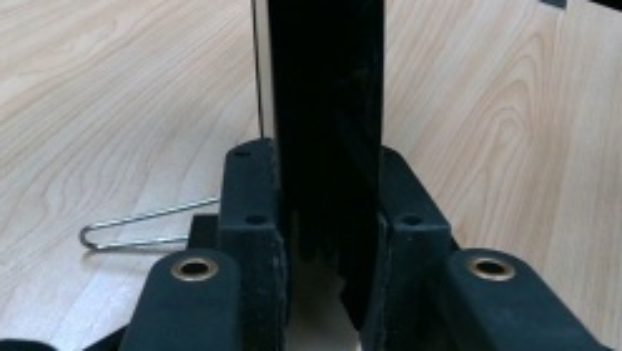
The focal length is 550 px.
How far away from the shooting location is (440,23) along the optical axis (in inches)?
16.01

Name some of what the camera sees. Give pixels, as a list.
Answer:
- bent wire clip [139, 226]

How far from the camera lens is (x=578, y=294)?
0.24m

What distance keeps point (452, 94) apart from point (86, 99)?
211 mm

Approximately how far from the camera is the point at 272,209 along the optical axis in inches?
3.50

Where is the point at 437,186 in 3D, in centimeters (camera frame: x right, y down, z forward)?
(6.2, 0.6, 27.4)

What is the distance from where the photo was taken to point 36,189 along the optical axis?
0.22 meters

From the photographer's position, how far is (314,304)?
93 mm

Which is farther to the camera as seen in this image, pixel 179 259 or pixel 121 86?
pixel 121 86

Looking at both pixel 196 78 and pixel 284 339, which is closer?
pixel 284 339

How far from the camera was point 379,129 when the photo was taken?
0.277 feet

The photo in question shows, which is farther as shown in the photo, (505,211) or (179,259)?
(505,211)

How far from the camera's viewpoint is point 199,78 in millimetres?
304

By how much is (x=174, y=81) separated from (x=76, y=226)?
11.3 centimetres

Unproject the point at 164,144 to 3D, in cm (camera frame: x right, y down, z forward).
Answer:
(-7.1, -1.5, 26.0)

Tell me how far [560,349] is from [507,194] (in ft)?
0.75

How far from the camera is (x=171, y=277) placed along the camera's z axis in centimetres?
7.3
